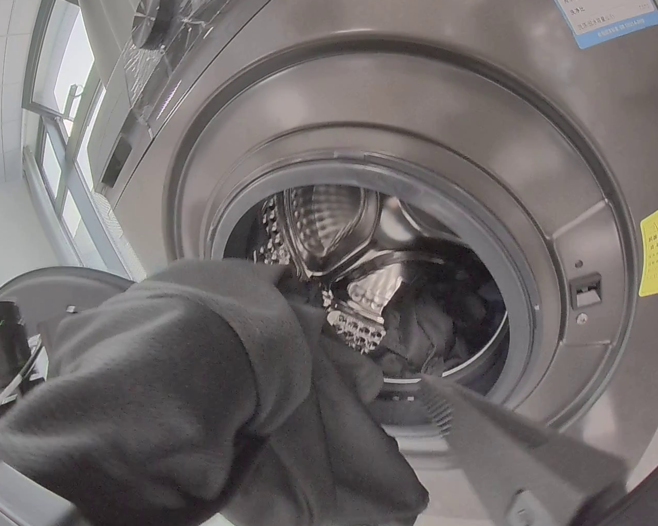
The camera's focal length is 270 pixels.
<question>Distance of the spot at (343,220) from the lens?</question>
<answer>51.5 centimeters.</answer>
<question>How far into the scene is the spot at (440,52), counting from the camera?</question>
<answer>10.8 centimeters.</answer>
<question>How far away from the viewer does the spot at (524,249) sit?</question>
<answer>14.4 centimeters.</answer>
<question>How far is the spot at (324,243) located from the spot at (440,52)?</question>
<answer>46.6 centimeters.</answer>
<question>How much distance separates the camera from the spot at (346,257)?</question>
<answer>55.2 centimeters.</answer>
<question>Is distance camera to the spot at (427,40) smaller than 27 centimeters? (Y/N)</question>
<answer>Y.</answer>
